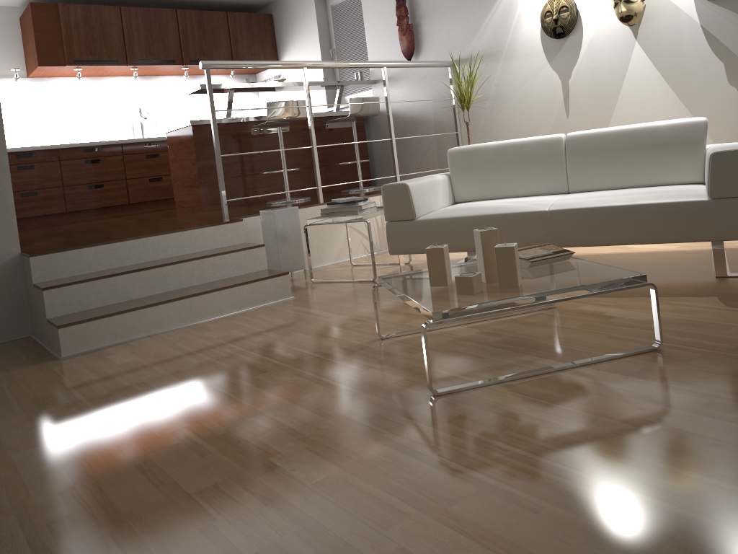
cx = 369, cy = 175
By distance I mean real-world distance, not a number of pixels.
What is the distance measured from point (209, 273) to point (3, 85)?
4.47m

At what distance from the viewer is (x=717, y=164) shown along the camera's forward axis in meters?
2.71

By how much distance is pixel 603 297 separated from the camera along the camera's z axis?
9.05 feet

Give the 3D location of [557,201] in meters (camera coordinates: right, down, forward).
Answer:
(0.96, 0.13, 3.20)

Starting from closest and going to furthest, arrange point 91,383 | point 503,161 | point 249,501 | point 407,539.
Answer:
point 407,539 < point 249,501 < point 91,383 < point 503,161

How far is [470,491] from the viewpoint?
133 cm

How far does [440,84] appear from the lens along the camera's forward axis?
18.6ft

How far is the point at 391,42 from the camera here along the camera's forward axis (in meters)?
6.15

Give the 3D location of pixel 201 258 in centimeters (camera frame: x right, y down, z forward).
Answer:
(-93, 46, 352)

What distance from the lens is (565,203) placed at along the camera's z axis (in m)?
3.12

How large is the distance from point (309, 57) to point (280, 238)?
12.2ft

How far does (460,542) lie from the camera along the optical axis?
1.16 m

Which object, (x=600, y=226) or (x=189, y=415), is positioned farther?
(x=600, y=226)

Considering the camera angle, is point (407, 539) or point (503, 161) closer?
point (407, 539)

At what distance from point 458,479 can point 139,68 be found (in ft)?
21.3

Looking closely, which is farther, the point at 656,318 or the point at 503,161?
the point at 503,161

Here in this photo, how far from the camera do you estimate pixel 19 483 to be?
1.63m

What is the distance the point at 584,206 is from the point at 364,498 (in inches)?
79.1

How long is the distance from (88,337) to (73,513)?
5.23ft

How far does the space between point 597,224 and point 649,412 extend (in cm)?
145

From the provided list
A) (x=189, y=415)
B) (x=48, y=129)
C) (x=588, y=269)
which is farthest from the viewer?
(x=48, y=129)

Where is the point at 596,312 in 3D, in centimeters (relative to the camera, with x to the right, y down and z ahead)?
(92, 55, 254)

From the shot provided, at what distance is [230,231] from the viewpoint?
3.90 meters
